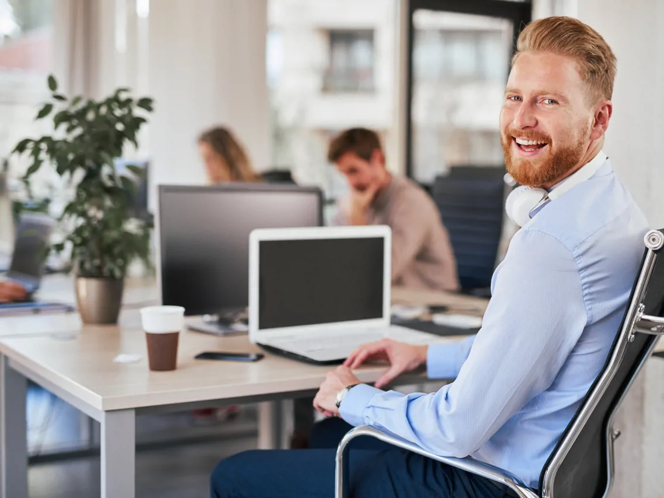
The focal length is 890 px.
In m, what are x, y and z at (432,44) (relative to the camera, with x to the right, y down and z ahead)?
(0.75, -1.54, 6.69)

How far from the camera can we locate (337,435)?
2190mm

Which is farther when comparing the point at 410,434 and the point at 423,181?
the point at 423,181

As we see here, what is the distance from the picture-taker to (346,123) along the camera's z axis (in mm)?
7284

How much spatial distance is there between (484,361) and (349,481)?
1.50ft

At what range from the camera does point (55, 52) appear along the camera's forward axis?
6.63 meters

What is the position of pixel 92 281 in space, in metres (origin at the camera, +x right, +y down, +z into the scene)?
(-0.66, 0.09, 2.47)

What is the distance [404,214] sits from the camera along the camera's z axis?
12.7ft

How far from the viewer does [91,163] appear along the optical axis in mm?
2550

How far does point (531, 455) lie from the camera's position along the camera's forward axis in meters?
1.50

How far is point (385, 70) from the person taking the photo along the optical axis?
7.08 metres

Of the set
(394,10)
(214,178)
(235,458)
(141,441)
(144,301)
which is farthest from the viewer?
(394,10)

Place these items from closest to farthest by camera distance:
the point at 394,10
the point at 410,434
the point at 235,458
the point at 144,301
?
the point at 410,434 → the point at 235,458 → the point at 144,301 → the point at 394,10

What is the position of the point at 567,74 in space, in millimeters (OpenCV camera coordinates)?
(399, -296, 1501)

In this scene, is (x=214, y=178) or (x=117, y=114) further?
(x=214, y=178)

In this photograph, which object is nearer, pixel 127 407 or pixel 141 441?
pixel 127 407

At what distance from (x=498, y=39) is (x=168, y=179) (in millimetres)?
2757

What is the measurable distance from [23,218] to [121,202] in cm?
113

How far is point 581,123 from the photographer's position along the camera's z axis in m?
1.51

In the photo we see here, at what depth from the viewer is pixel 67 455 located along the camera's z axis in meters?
3.49

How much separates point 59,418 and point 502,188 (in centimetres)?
227

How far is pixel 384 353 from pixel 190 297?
2.10ft

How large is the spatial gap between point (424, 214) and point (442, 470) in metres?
2.31
